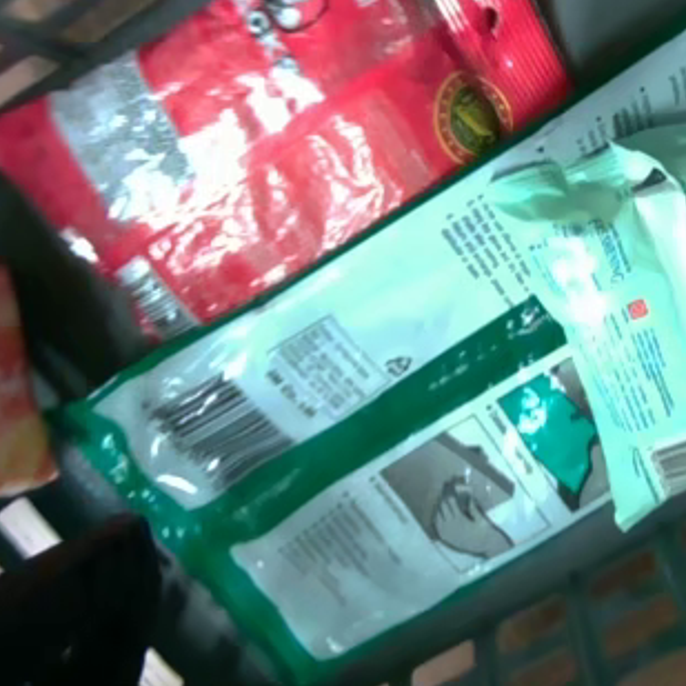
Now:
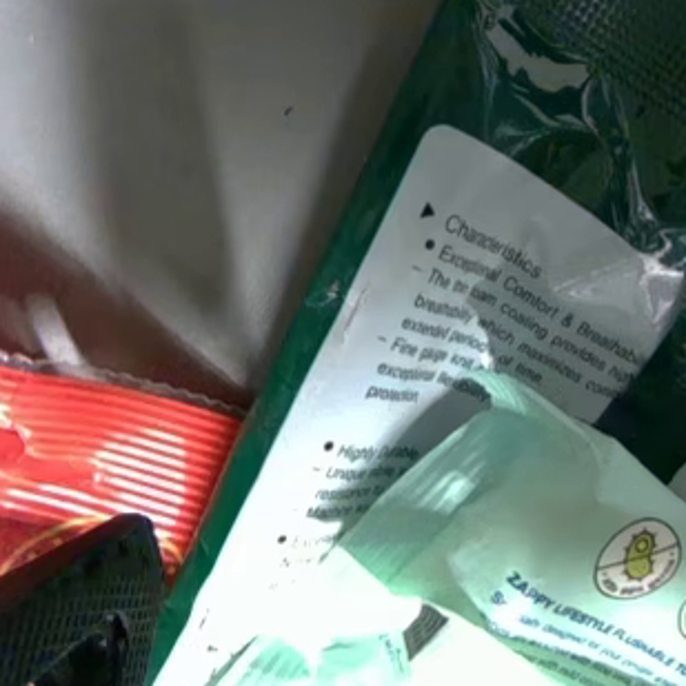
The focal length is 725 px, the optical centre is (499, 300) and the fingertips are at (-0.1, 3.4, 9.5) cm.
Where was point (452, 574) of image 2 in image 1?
[675, 163]
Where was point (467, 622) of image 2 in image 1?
[675, 183]
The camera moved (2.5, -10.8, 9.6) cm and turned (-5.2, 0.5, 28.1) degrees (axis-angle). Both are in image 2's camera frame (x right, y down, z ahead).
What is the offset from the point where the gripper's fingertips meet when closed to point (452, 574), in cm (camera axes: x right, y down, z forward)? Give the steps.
In image 1: (675, 163)
Lens distortion: small
With the camera's turn undone = (675, 163) rotated by (5.2, -0.5, -28.1) degrees = (570, 29)
Disparity in y = 29 − 574 = -545 px
Pixels from centre = 29 − 300 = -271 px
Depth = (focal length × move down − pixels from centre × move ahead) / disparity = (725 × (-10.8) − (-271) × 9.6) / (-545) = (-7830 − (-2601.6)) / (-545) = -5228.4 / (-545) = 9.6 cm
Right of the camera = (x − centre x) × depth / focal length = (452 − 499) × 9.6 / 725 = -0.6 cm
Down from the camera = (y − centre y) × depth / focal length = (574 − 300) × 9.6 / 725 = 3.6 cm
From the fingertips = (right, down, depth) − fingertips = (-0.6, 3.6, 9.6) − (-0.1, 3.4, 9.5) = (-0.5, 0.2, 0.1) cm
Would closing now pinch that exact spot? yes
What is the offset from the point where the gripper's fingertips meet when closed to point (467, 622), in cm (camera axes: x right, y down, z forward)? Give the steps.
In image 1: (675, 183)
Lens distortion: small
With the camera's turn undone = (675, 183) rotated by (5.2, -0.5, -28.1) degrees = (579, 47)
Disparity in y = 47 − 622 = -575 px
Pixels from centre = 47 − 300 = -253 px
Depth = (focal length × move down − pixels from centre × move ahead) / disparity = (725 × (-10.8) − (-253) × 9.6) / (-575) = (-7830 − (-2428.8)) / (-575) = -5401.2 / (-575) = 9.4 cm
Right of the camera = (x − centre x) × depth / focal length = (467 − 499) × 9.4 / 725 = -0.4 cm
Down from the camera = (y − centre y) × depth / focal length = (622 − 300) × 9.4 / 725 = 4.2 cm
From the fingertips = (right, down, depth) − fingertips = (-0.4, 4.2, 9.4) − (-0.1, 3.4, 9.5) = (-0.3, 0.8, -0.1) cm
Would closing now pinch that exact spot? yes
